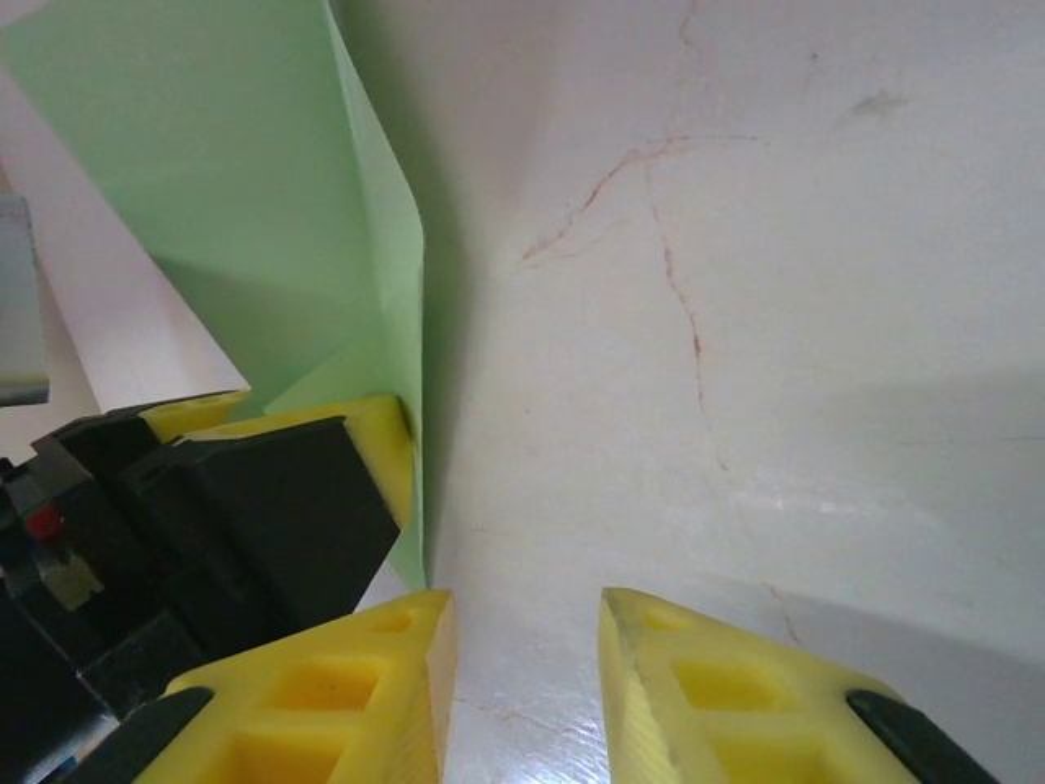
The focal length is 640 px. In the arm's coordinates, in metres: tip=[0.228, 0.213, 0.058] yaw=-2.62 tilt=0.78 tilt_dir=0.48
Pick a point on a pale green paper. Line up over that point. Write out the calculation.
Pale green paper: at (281, 167)
Where the gripper would land: (703, 490)
Gap right in the picture ~ -0.132 m
Gap up in the picture ~ 0.052 m
Picture right, in the arm's axes = (cos(yaw), sin(yaw)) = (cos(-2.62), sin(-2.62)) = (-0.867, -0.498)
Picture up, in the arm's axes = (-sin(yaw), cos(yaw)) = (0.498, -0.867)
Move = gap right * picture right + gap up * picture up = -0.132 * (-0.867, -0.498) + 0.052 * (0.498, -0.867) = (0.140, 0.021) m
Goal = tip + move = (0.228, 0.213) + (0.140, 0.021) = (0.368, 0.234) m
Distance to move = sqrt(0.140**2 + 0.021**2) = 0.142 m
Lined up to begin with (within 0.02 m)? 0.142 >= 0.02, so no
